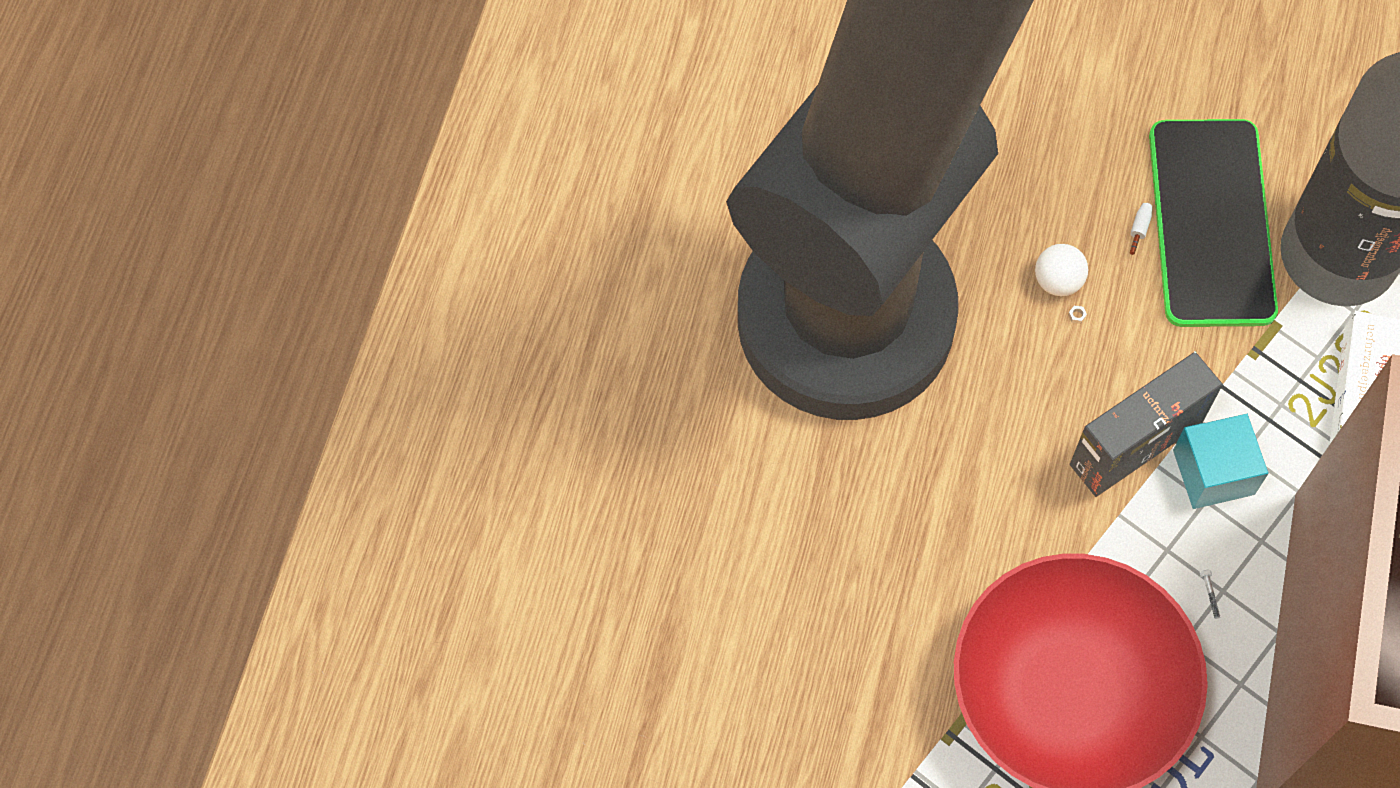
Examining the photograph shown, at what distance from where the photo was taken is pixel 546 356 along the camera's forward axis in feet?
4.733

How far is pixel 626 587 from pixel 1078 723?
0.280 metres

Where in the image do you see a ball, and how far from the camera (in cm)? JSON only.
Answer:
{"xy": [1061, 270], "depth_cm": 142.7}

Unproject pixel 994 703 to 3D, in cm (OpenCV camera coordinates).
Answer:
(17.3, 18.1, 134.4)

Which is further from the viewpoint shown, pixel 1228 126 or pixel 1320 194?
pixel 1228 126

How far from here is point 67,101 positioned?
2576 mm

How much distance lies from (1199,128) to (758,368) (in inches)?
13.21

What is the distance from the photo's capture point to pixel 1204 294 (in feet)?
4.740

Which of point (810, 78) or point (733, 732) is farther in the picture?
point (810, 78)

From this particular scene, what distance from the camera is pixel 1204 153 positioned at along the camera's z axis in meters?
1.482

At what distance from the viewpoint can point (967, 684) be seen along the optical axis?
4.365 ft

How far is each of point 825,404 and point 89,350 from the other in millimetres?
1290

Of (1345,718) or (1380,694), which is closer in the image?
(1345,718)

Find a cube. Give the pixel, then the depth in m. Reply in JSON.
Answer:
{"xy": [1220, 461], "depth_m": 1.367}

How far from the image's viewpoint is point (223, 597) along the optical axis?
2.357 metres

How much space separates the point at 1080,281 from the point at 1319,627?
0.952 feet

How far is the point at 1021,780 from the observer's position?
4.252ft

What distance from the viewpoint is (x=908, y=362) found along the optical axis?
1401 mm

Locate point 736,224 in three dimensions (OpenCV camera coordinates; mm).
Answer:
(20, -94, 1278)
